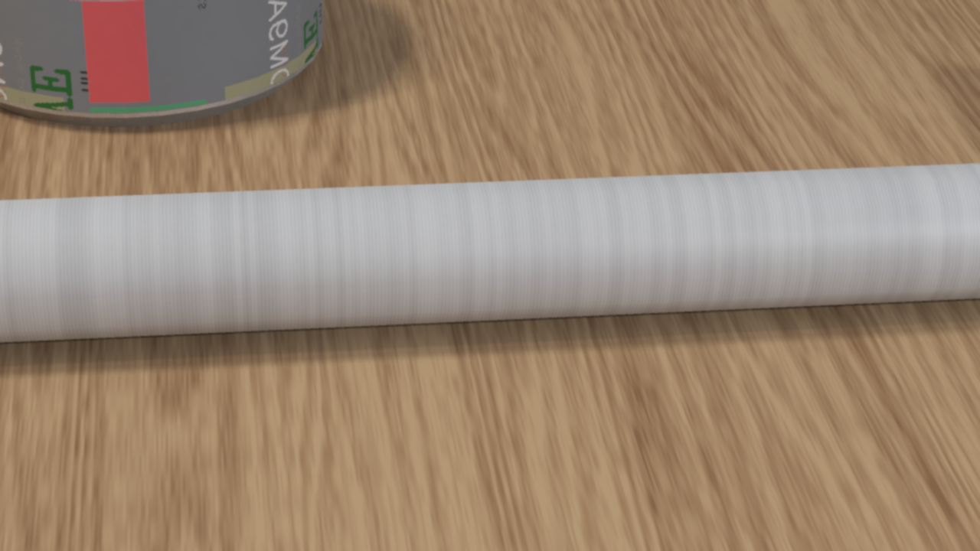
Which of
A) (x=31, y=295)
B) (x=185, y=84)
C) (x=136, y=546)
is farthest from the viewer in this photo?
(x=185, y=84)

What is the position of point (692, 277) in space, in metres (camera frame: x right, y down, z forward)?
(0.035, 0.000, 0.387)

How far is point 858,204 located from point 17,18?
0.179 metres

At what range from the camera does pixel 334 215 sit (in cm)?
38.1

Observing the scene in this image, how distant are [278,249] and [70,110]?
102mm

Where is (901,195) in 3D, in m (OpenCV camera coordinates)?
(0.073, -0.014, 0.392)

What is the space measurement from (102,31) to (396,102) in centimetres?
6.6

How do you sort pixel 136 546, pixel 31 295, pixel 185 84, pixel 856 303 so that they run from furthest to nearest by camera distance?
pixel 185 84, pixel 856 303, pixel 31 295, pixel 136 546

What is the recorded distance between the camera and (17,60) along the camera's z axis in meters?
0.459

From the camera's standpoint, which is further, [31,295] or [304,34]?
[304,34]

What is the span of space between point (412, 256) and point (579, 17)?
15.9cm

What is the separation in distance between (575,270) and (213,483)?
0.246 ft

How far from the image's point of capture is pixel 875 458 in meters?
0.362

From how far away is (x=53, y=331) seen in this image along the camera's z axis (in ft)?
1.244

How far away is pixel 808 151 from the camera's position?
462mm

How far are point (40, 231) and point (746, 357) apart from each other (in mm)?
124

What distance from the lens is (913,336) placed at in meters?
0.396

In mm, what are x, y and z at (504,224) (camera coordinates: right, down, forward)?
(3, -9, 382)

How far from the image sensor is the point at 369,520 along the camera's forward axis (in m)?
0.344

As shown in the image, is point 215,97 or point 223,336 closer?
point 223,336

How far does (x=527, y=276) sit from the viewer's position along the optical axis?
383mm

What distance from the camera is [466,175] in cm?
44.9

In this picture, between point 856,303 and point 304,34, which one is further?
point 304,34
